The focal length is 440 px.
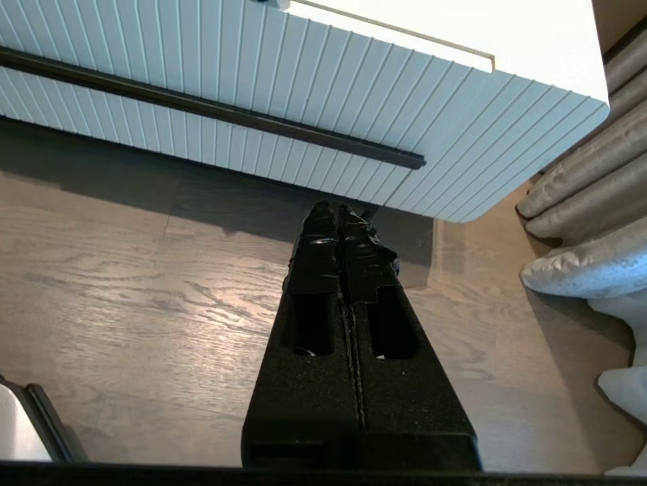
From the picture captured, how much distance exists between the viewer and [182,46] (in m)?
0.465

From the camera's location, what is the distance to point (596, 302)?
2.770 ft

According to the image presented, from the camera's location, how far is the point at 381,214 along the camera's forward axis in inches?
32.98

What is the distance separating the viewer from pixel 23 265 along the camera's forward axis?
0.650m

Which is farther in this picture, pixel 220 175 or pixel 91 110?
pixel 220 175

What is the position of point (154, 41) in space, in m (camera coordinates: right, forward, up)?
(-0.184, 0.461, 0.219)

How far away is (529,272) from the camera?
0.842 meters

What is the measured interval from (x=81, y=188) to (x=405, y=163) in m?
0.543

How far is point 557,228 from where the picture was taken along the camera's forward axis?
0.863 meters

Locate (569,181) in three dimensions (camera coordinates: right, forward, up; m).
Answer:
(0.442, 0.813, 0.110)

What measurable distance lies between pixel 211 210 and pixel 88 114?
0.250 meters

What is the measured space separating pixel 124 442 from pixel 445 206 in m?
0.583

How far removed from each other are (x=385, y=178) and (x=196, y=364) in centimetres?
39.7

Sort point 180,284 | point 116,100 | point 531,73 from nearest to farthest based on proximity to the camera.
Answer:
point 531,73 < point 116,100 < point 180,284

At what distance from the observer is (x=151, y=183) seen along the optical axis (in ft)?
2.473

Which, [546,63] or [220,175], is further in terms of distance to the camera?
[220,175]

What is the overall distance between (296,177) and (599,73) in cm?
39.2

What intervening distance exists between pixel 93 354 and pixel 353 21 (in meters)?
0.571

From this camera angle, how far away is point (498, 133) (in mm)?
529

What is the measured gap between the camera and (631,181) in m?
0.718

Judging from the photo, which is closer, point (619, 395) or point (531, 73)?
point (531, 73)

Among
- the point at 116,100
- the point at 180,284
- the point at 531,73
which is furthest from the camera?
the point at 180,284

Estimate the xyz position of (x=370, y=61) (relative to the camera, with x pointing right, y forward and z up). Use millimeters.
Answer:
(48, 456, 188)
